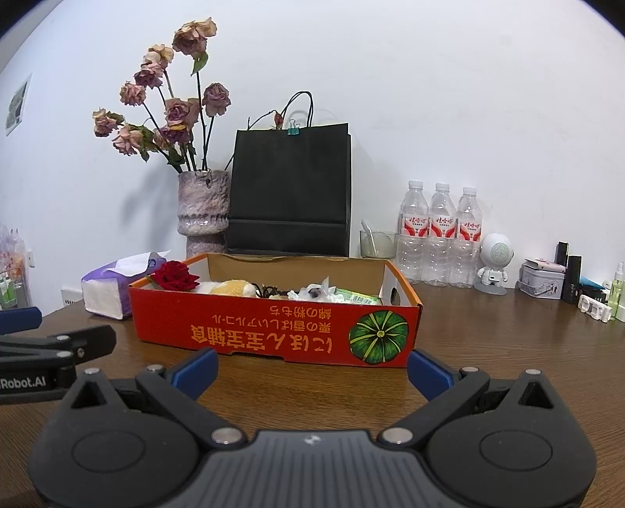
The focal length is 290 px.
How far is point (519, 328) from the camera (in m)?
0.375
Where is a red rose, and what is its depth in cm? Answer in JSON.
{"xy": [172, 276], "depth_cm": 33.4}
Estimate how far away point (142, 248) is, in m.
0.800
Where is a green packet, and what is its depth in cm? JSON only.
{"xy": [350, 295], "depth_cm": 36.7}
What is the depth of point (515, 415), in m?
0.054
